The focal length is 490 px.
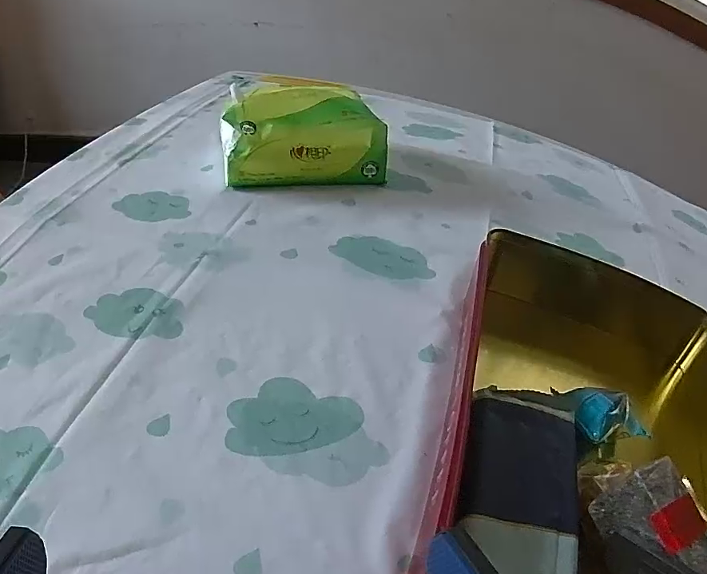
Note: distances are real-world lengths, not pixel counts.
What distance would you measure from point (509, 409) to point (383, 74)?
121.0 centimetres

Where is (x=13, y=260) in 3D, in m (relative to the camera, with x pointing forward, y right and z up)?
(0.313, -0.255, 0.032)

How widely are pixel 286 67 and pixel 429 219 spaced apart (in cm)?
111.4

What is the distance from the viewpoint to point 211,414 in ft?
0.749

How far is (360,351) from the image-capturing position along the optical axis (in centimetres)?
27.3

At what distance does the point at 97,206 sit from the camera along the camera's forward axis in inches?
14.69

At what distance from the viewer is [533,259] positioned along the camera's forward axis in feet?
0.977

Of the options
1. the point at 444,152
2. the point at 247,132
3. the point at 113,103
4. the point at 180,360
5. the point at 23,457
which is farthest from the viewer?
the point at 113,103

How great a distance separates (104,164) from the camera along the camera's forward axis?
437 mm

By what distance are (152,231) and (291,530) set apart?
24.8 cm

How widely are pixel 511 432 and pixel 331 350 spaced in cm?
11.0

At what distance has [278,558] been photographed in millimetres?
177

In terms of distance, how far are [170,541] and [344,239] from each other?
0.237 meters

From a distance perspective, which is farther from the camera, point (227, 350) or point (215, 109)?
point (215, 109)

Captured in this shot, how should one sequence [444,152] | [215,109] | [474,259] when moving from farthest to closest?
[215,109] → [444,152] → [474,259]

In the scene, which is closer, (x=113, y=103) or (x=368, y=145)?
(x=368, y=145)

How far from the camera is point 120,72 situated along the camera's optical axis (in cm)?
146.5

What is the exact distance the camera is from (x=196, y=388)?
240 mm

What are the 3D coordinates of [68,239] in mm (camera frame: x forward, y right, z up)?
(335, -215, 45)

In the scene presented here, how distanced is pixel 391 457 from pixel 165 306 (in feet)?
0.530

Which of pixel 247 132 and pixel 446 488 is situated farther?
pixel 247 132

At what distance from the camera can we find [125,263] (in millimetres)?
315

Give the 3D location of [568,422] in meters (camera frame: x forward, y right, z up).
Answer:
(0.213, 0.105, -0.057)
